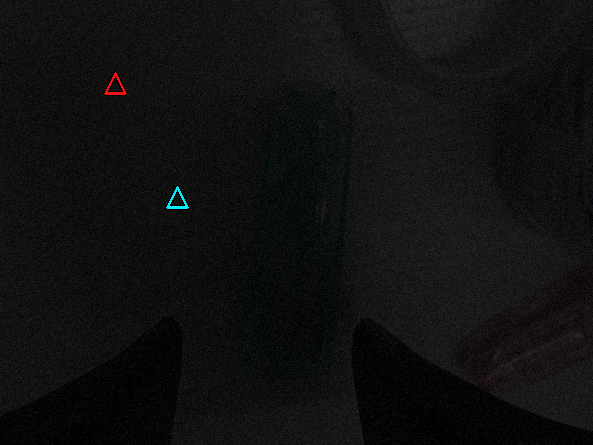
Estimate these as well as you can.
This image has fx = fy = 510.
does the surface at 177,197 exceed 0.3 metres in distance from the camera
Nope
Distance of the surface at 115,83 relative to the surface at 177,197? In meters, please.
0.032 metres
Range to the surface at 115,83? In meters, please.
0.124 metres
